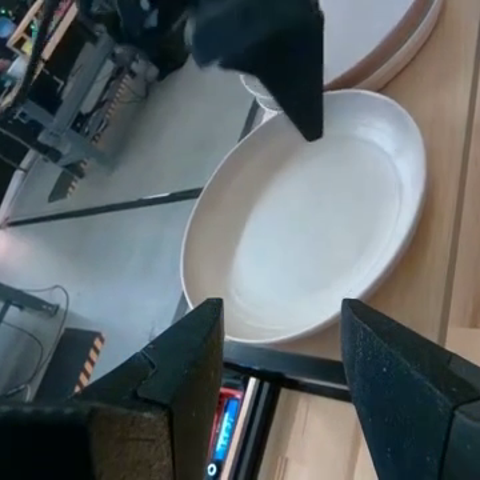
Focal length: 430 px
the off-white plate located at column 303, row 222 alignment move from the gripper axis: 3.0 cm to the right and 3.9 cm down
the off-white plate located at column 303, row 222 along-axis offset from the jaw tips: 21.1 cm
